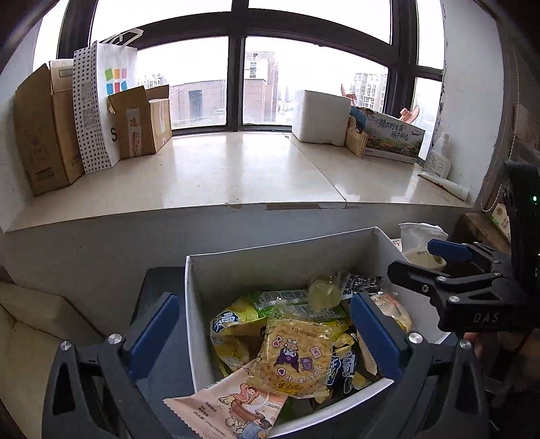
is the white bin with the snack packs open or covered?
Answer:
it's open at the top, with the packs showing inside.
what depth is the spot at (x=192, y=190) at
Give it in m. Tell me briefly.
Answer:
It's 0.341 m away.
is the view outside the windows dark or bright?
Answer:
very bright, nearly washed out
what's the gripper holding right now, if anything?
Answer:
nothing that i can see
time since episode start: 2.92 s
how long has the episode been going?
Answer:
2.92 s
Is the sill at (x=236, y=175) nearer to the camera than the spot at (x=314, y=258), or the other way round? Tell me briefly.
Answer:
Should be the spot at (x=314, y=258).
